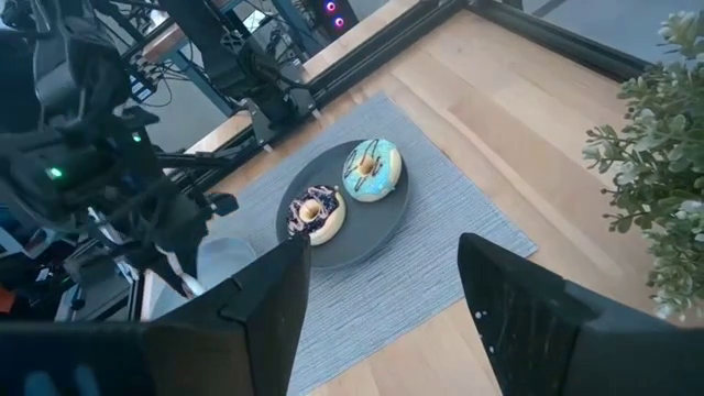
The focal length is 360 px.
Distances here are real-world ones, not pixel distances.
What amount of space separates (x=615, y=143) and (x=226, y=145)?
2.105ft

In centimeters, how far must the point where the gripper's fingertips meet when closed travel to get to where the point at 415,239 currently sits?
29.8

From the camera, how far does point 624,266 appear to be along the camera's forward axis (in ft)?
0.950

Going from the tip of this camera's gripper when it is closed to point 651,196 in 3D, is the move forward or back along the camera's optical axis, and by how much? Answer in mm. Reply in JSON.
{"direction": "forward", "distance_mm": 69}

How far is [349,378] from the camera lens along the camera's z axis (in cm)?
34.8

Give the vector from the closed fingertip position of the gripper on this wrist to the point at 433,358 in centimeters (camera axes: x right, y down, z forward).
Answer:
(6.4, 12.9, 21.3)

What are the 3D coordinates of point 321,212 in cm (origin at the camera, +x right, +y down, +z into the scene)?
(-3.8, 2.2, 44.6)

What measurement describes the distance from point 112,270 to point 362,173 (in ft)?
0.951

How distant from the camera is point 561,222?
1.093 feet

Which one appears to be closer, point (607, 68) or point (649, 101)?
point (649, 101)

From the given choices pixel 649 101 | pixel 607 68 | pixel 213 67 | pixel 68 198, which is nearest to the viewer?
pixel 649 101

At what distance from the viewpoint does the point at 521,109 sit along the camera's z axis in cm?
42.7

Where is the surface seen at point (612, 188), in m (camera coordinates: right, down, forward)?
(0.242, -0.006, 0.328)

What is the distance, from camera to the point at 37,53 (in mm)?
334

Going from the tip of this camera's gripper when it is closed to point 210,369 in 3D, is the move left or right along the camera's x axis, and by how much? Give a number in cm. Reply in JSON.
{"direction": "left", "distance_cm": 3.0}

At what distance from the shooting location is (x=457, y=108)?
48.1cm

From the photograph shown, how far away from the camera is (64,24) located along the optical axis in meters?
0.326

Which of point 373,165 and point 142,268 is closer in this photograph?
point 142,268

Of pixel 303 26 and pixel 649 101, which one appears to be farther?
pixel 303 26

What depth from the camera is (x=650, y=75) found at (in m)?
0.192

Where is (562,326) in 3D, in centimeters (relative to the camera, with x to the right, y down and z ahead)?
(3.7, 2.3, 6.3)

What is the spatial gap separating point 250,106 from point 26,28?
37.9 cm

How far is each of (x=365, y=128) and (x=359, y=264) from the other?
0.229m

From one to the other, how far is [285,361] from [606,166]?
8.02 inches

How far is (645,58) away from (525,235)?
0.735ft

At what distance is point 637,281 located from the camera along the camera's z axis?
0.919 feet

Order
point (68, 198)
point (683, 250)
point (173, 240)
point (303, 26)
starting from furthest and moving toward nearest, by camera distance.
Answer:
point (303, 26) > point (173, 240) > point (68, 198) > point (683, 250)
